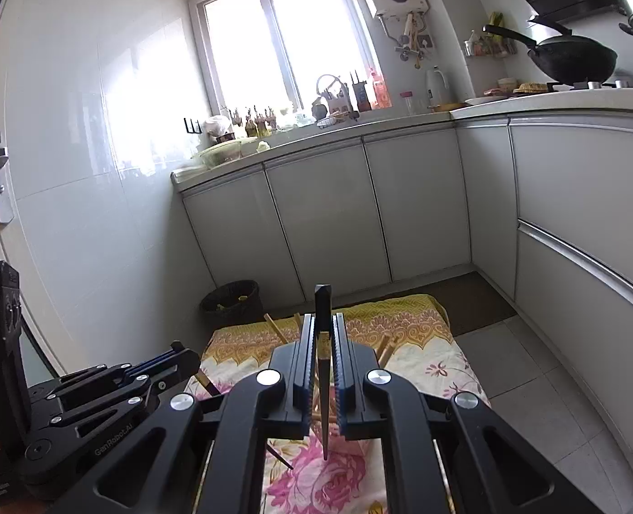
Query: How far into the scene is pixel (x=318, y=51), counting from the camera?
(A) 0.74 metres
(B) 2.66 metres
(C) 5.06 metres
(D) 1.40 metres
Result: (D)
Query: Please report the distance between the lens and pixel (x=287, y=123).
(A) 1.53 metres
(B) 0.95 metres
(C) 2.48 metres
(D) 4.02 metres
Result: (A)
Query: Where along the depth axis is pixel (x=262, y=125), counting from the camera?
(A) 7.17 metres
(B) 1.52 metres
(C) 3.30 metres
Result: (B)
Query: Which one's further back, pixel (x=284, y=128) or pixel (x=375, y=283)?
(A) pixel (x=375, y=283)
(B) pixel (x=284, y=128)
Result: (B)
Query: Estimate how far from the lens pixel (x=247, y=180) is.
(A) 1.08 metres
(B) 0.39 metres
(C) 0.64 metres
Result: (A)
